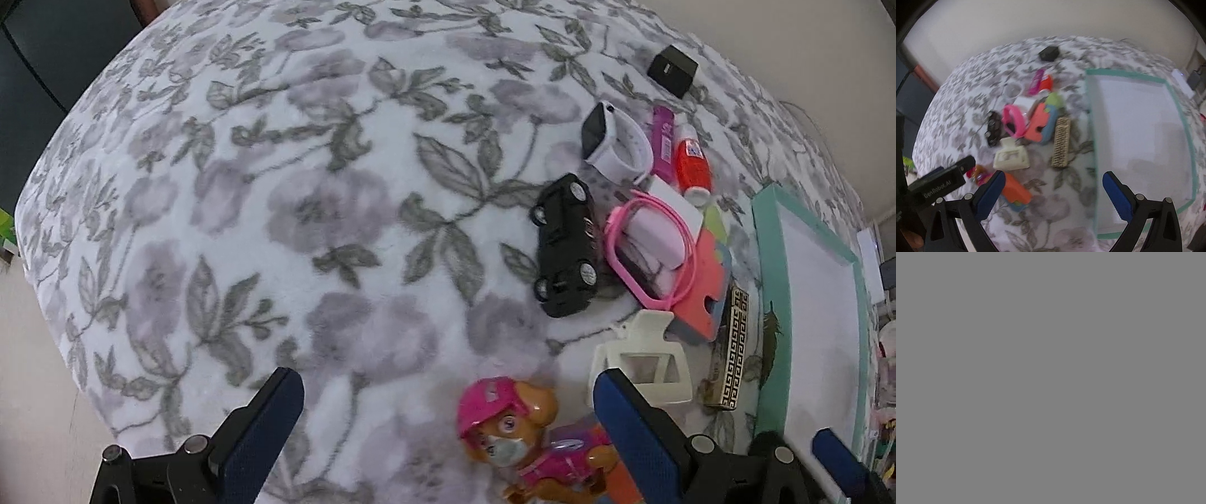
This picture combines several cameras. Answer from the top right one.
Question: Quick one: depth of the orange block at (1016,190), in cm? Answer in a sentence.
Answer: From where the picture was taken, the orange block at (1016,190) is about 16.1 centimeters away.

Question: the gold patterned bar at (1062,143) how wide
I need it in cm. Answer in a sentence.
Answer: Measured across, the gold patterned bar at (1062,143) comes to 2.4 centimeters.

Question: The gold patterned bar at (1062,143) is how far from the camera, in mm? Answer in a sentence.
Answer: The gold patterned bar at (1062,143) is at a depth of 184 millimeters.

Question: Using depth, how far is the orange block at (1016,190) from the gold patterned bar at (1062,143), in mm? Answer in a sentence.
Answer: The estimated distance from the gold patterned bar at (1062,143) to the orange block at (1016,190) is 102 millimeters.

